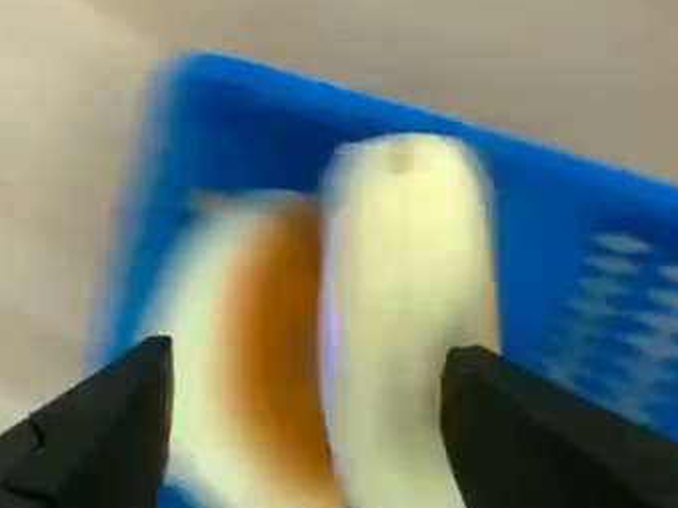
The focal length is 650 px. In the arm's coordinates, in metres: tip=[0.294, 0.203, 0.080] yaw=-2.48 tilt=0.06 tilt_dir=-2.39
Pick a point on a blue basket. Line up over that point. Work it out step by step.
Blue basket: pixel (647, 269)
Spot straight below the gripper: (290, 289)
Gap right in the image ≈ 0.126 m
Gap up in the image ≈ -0.022 m (measured parallel to the ground, though from here the point appears above the landing spot)
Image right, in the arm's axes = (cos(yaw), sin(yaw)) = (cos(-2.48), sin(-2.48)) = (-0.789, -0.614)
Image up, in the arm's axes = (-sin(yaw), cos(yaw)) = (0.614, -0.789)
Move = gap right × image right + gap up × image up = 0.126 × (-0.789, -0.614) + (-0.022) × (0.614, -0.789) = (-0.113, -0.060) m
Goal = tip + move = (0.294, 0.203) + (-0.113, -0.060) = (0.181, 0.143) m
Length of the move = √((-0.113)² + (-0.060)²) = 0.128 m
Lined up before the move (within 0.02 m)? 0.128 ≥ 0.02, so no
